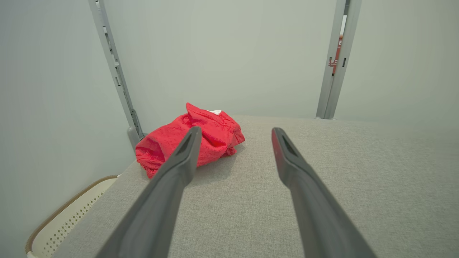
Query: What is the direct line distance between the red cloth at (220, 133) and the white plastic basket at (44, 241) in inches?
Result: 24.7 inches
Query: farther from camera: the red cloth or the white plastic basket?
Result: The white plastic basket
